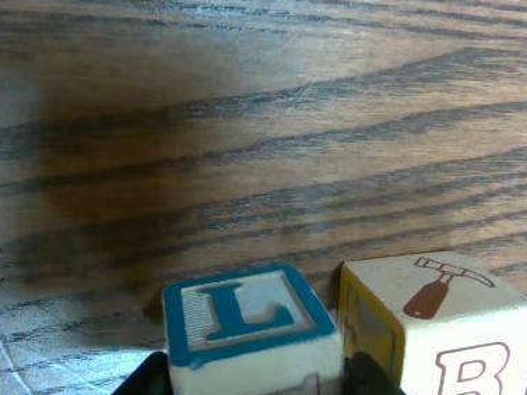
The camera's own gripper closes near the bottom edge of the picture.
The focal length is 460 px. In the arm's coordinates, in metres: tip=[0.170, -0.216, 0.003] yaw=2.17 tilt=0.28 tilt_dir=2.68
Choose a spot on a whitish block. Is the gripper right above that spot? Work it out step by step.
Whitish block: at (249, 330)
Spot straight below the gripper: (248, 377)
Offset right in the image ≈ -0.002 m
Offset up in the image ≈ 0.020 m
Image right, in the arm's axes = (cos(yaw), sin(yaw)) = (cos(2.17), sin(2.17)) = (-0.564, 0.826)
Image up, in the arm's axes = (-sin(yaw), cos(yaw)) = (-0.826, -0.564)
Move = offset right × image right + offset up × image up = -0.002 × (-0.564, 0.826) + 0.020 × (-0.826, -0.564) = (-0.015, -0.013) m
Target = tip + move = (0.170, -0.216) + (-0.015, -0.013) = (0.155, -0.229) m
Distance to move = √((-0.015)² + (-0.013)²) = 0.01985 m
Lined up (within 0.02 m)? 0.01985 < 0.02, so yes
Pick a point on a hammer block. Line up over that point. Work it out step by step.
Hammer block: at (439, 320)
Spot straight below the gripper: (248, 377)
Offset right in the image ≈ 0.033 m
Offset up in the image ≈ 0.018 m
Image right, in the arm's axes = (cos(yaw), sin(yaw)) = (cos(2.17), sin(2.17)) = (-0.564, 0.826)
Image up, in the arm's axes = (-sin(yaw), cos(yaw)) = (-0.826, -0.564)
Move = offset right × image right + offset up × image up = 0.033 × (-0.564, 0.826) + 0.018 × (-0.826, -0.564) = (-0.033, 0.017) m
Target = tip + move = (0.170, -0.216) + (-0.033, 0.017) = (0.137, -0.199) m
Distance to move = √((-0.033)² + 0.017²) = 0.037 m
Lined up before the move (within 0.02 m)? 0.037 ≥ 0.02, so no
